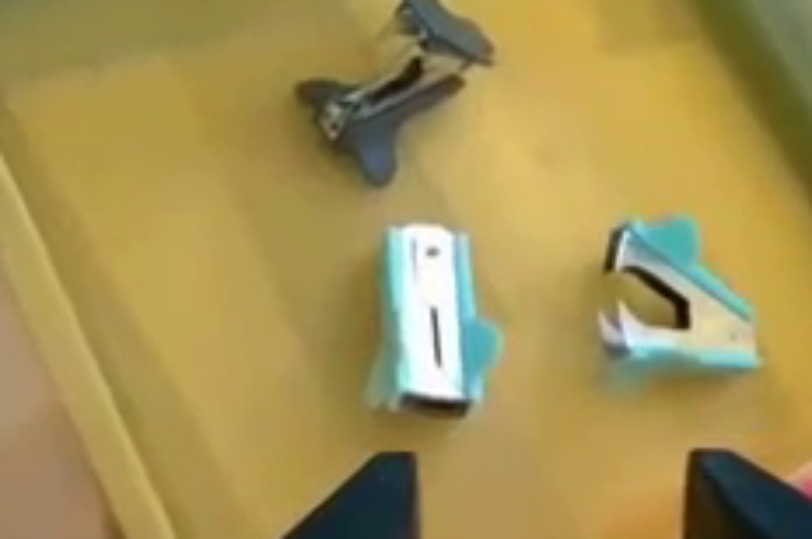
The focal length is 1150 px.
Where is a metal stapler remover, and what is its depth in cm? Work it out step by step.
Location: (705, 344)
Edges: (674, 218), (679, 368)
Span in the image = √((679 − 674)² + (368 − 218)²) = 150 px
Real span ≈ 4.2 cm
Distance from the camera = focal length × real span / span in the image = 1150 × 4.2 / 150 = 32.2 cm
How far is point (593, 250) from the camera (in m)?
0.333
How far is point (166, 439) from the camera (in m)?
0.266
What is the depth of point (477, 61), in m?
0.318
